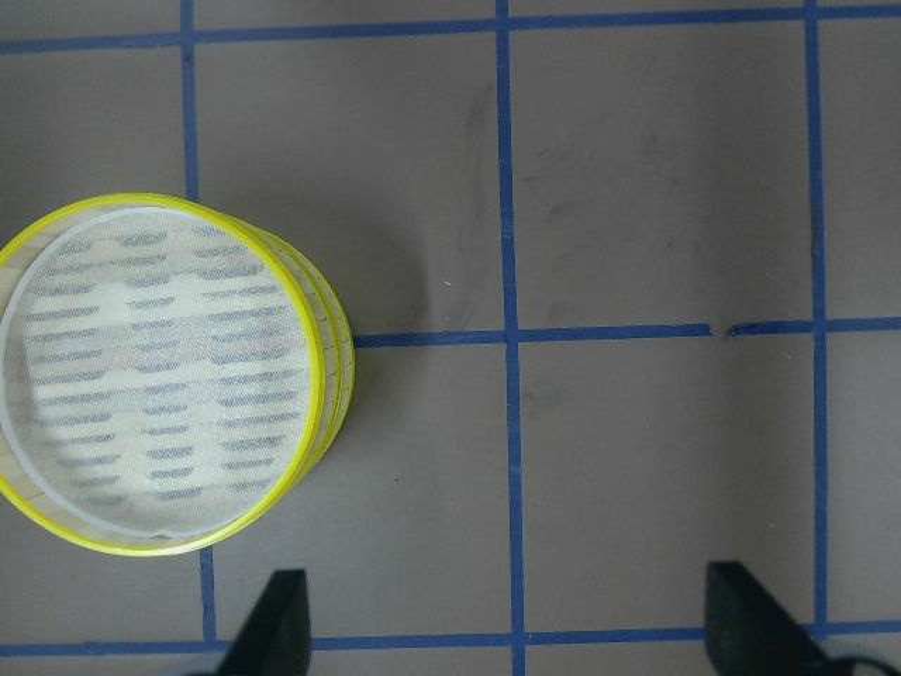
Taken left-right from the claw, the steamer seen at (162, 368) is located 20 centimetres left.
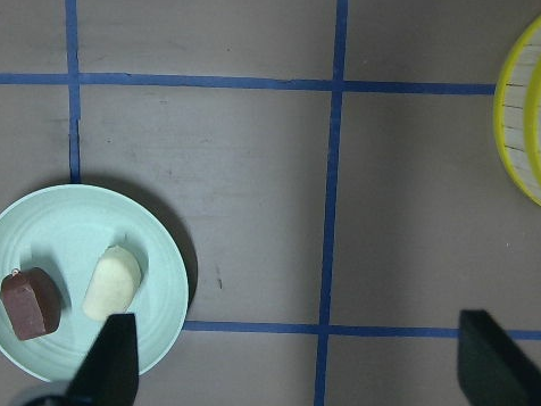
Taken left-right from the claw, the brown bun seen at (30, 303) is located 21 centimetres left.
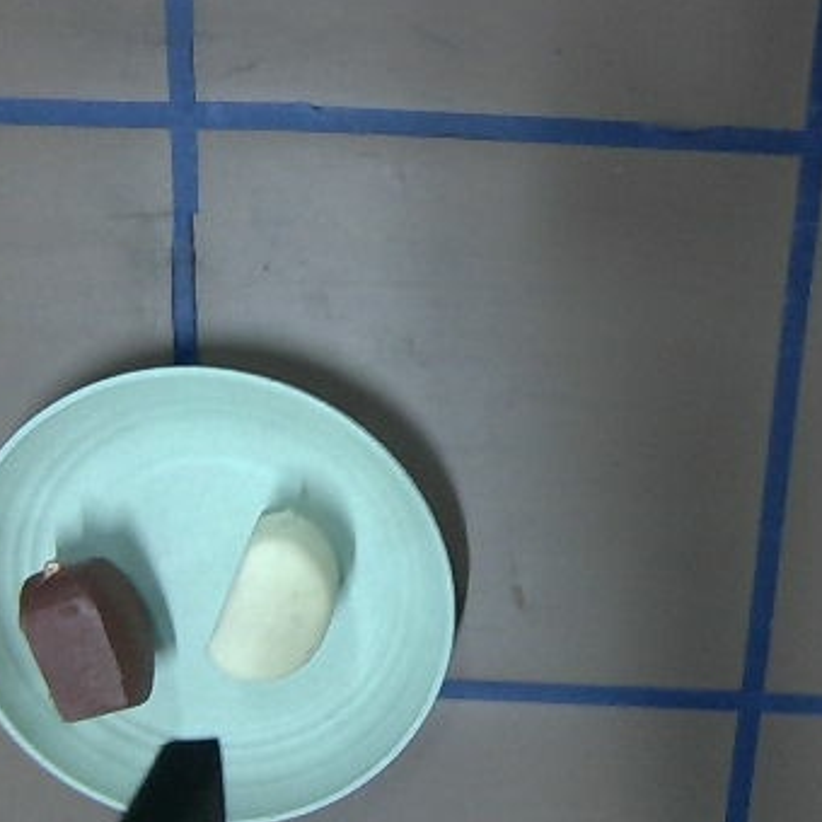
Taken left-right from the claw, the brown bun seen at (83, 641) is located 16 centimetres left.
